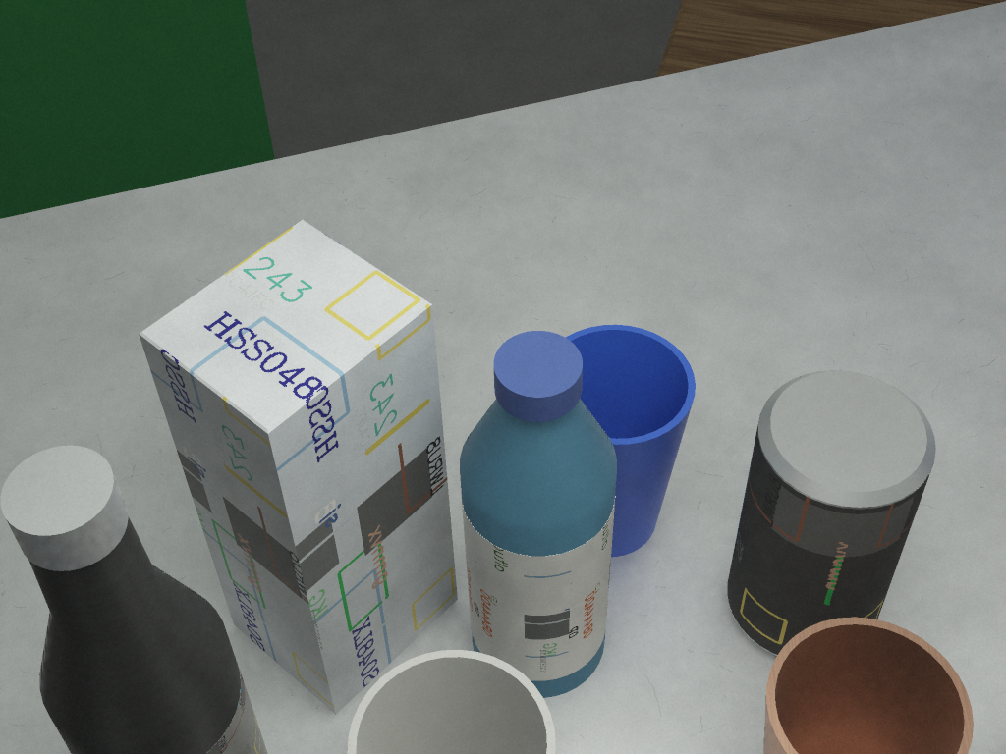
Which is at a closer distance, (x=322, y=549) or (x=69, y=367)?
(x=322, y=549)

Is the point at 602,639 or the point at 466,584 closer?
the point at 602,639

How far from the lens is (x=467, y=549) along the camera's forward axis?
0.529 metres

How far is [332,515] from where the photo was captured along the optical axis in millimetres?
487

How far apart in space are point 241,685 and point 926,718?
0.792ft

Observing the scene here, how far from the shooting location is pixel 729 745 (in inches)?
22.12

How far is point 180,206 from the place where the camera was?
785mm

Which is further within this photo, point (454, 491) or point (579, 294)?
point (579, 294)

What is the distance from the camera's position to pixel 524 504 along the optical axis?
0.479 metres

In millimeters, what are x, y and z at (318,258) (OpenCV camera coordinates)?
(-65, -42, 480)

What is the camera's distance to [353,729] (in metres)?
0.481

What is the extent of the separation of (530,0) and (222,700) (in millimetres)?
2043

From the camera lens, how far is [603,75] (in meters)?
2.193

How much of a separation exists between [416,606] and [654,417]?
0.439 feet

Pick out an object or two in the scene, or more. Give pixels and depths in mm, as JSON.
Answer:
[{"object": "bottle", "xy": [121, 622], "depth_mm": 394}]

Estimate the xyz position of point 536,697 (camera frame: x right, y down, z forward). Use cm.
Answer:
(1.2, 11.4, 48.7)

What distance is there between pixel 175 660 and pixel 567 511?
0.144 m

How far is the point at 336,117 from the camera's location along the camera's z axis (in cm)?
213.7
